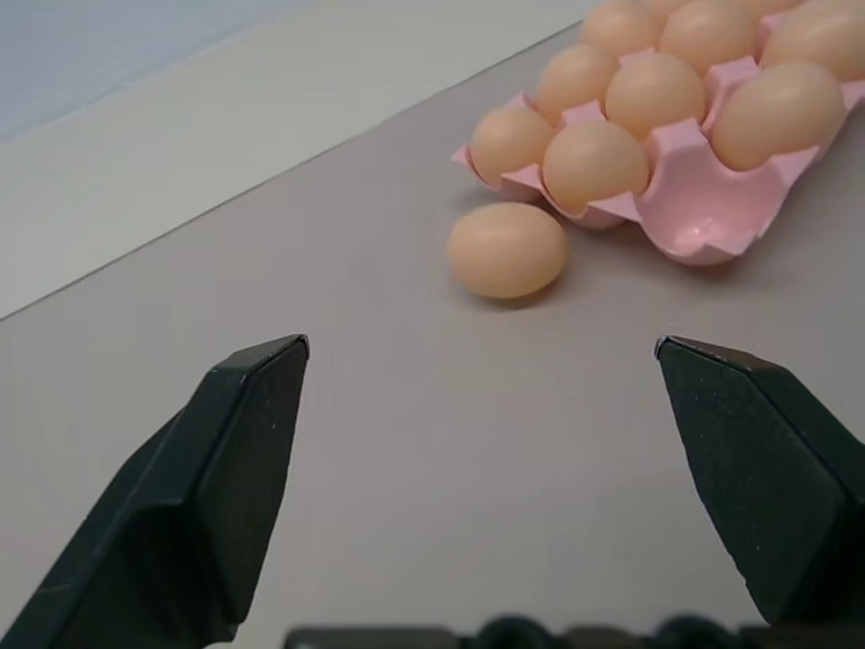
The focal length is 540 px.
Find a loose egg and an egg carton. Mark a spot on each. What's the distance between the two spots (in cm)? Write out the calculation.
Loose egg: pixel (507, 249), depth ≈ 21.0 cm
Egg carton: pixel (703, 217), depth ≈ 21.3 cm
Difference in the image plane ≈ 8.1 cm
Depth difference = 21.3 - 21.0 = 0.3 cm
Distance = √(difference in the image plane² + depth difference²) = √(8.1² + 0.3²) = 8.1 cm
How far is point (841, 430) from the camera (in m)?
0.066
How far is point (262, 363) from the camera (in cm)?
8.1
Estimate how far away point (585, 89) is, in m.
0.245
